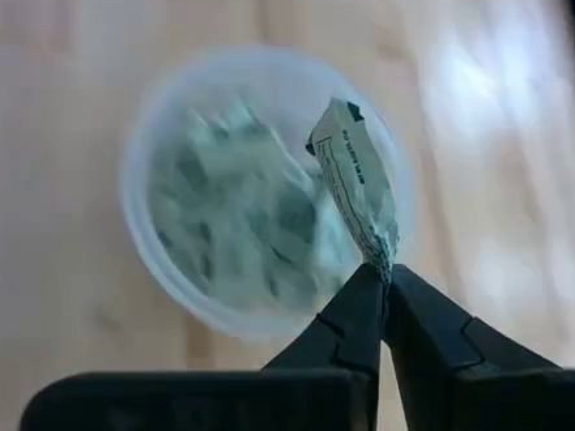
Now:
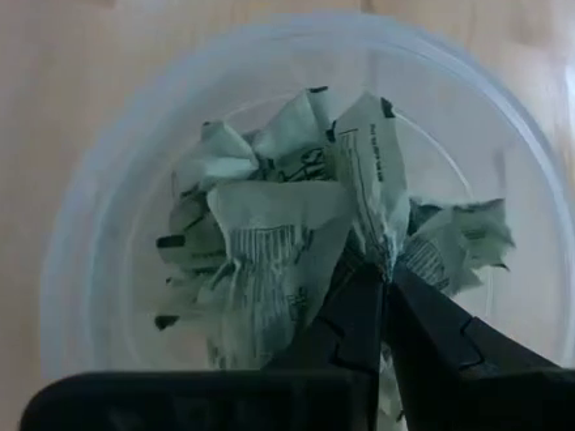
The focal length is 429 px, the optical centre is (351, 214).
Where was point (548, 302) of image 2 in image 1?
[424, 245]
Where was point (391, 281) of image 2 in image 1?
on the gripper
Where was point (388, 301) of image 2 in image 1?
on the gripper
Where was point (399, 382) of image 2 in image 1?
on the gripper
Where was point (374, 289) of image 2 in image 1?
on the gripper
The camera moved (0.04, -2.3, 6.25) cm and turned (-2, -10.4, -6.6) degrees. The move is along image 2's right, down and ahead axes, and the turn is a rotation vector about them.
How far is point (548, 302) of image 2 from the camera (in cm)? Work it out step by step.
Match in image 1: (424, 245)
Lens distortion: small
Without the rotation = (424, 245) rotated by (2, 10.4, 6.6) degrees = (504, 244)
Disparity in y = 244 - 302 = -58 px
Pixels from centre = 244 - 214 = 30 px
Depth = (focal length * move down - pixels from centre * move ahead) / disparity = (429 * (-2.3) - 30 * 6.25) / (-58) = (-986.7 - 187.5) / (-58) = -1174.2 / (-58) = 20.2 cm
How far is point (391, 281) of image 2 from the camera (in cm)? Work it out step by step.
Match in image 1: it moves with the camera, so can't triangulate
Depth: about 9.6 cm
